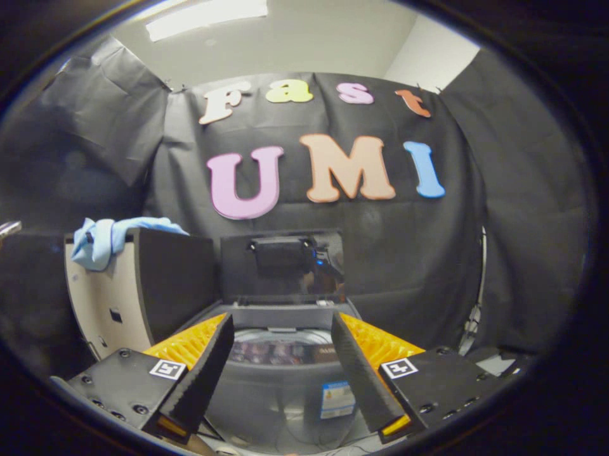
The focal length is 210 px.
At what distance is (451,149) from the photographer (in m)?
0.72

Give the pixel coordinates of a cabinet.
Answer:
(132, 297)

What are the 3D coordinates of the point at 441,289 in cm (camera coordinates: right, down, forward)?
(54.9, 26.6, 65.6)

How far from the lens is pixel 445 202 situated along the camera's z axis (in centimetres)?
68.8

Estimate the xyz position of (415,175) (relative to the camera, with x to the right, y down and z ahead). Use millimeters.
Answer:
(432, -235, 704)

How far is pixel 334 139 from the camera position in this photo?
70.8 centimetres

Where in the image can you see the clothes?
(110,238)

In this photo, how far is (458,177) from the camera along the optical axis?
698mm

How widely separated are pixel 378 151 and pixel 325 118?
0.26 meters

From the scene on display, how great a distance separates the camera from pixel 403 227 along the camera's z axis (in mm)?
678

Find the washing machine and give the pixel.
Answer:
[283, 379]

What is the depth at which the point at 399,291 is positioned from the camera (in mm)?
652

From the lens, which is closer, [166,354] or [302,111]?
[166,354]

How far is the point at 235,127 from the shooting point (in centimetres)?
72.8

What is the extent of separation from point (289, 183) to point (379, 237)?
1.200ft

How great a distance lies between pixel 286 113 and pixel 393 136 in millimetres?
450

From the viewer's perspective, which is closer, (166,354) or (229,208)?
(166,354)

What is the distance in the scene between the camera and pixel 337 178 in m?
0.69

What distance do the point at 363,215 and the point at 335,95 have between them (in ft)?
2.12

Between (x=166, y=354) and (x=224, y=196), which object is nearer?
(x=166, y=354)
